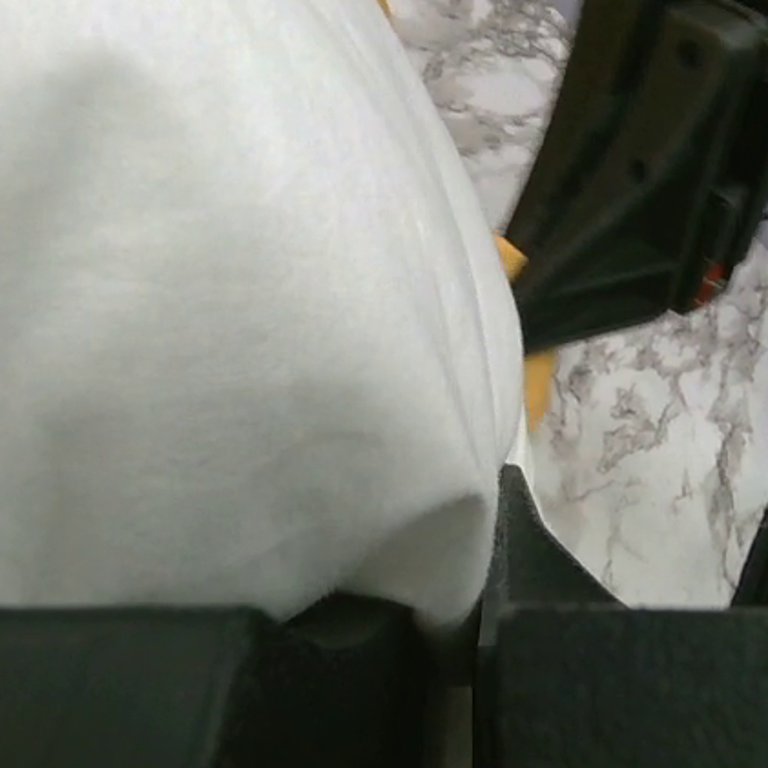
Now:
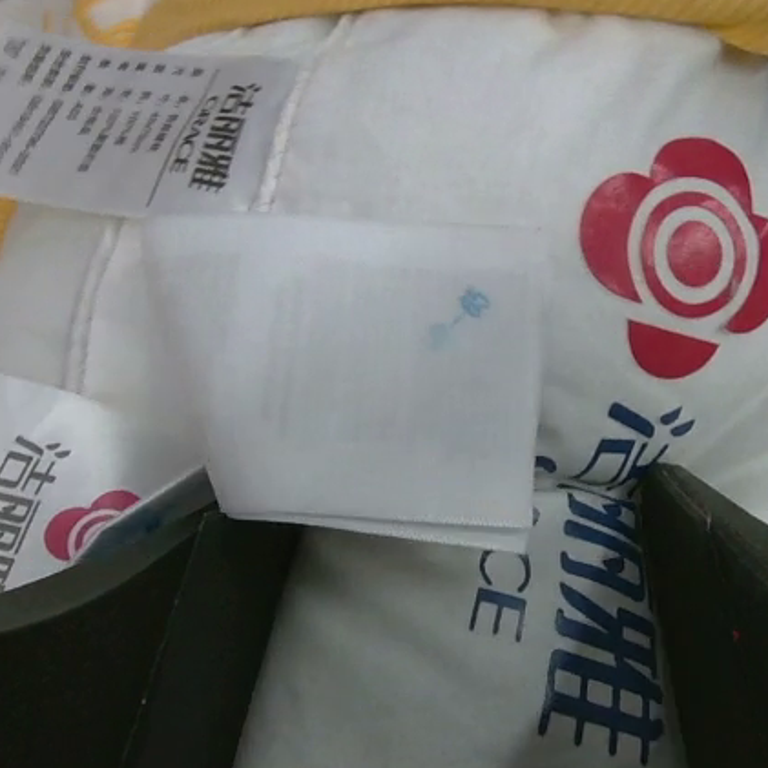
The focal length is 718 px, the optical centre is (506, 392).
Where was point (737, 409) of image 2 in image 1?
moved
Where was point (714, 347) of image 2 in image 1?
moved
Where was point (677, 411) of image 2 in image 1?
moved
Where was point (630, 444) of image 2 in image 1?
moved
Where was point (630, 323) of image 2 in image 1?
moved
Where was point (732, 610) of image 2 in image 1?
on the gripper
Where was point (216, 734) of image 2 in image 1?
on the gripper
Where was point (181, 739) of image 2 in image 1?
on the gripper
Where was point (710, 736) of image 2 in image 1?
on the gripper
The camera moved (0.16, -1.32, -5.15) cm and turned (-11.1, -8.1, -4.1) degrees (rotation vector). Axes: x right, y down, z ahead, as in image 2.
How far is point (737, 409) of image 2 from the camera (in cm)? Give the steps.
In image 1: it moved, so can't triangulate
Depth ≈ 13.5 cm
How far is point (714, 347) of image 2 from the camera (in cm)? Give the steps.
In image 1: it moved, so can't triangulate
Depth ≈ 13.1 cm
